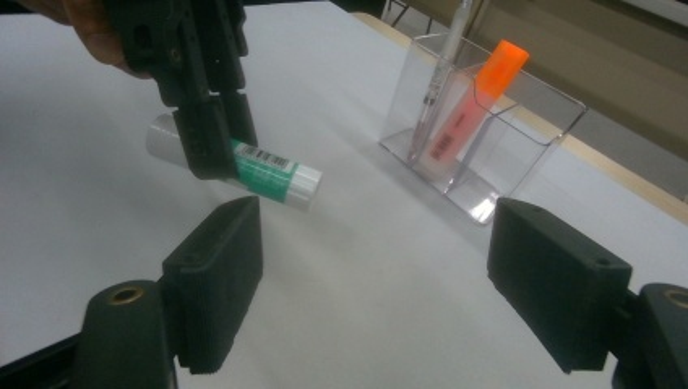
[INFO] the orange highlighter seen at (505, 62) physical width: 2 cm
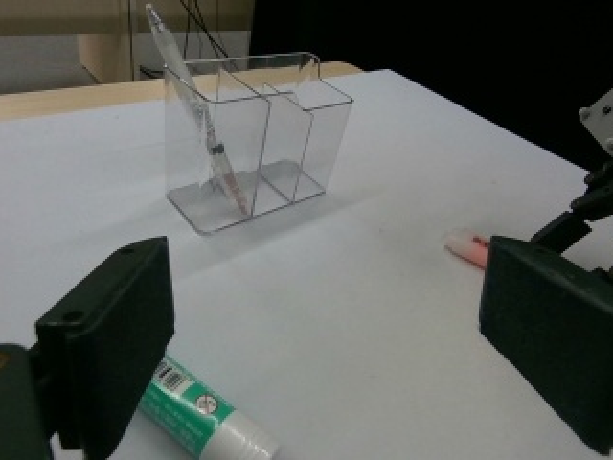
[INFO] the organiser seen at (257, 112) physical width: 13 cm
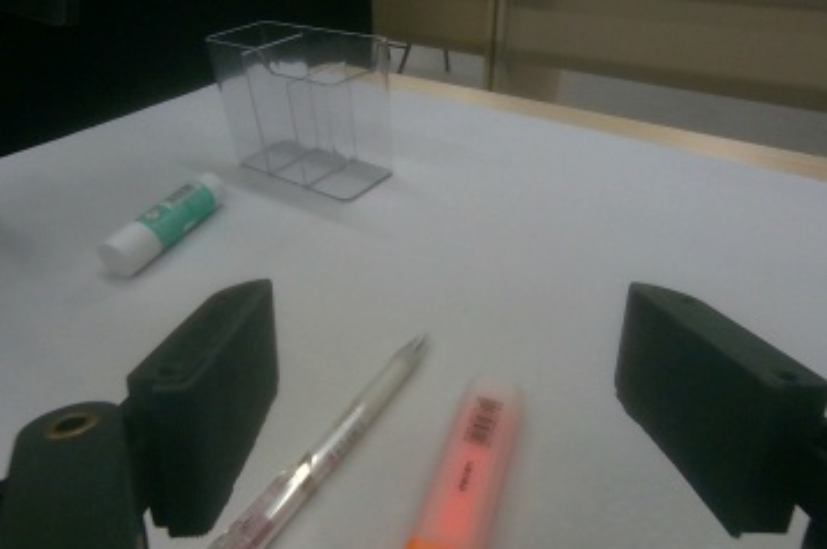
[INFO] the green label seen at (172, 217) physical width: 2 cm
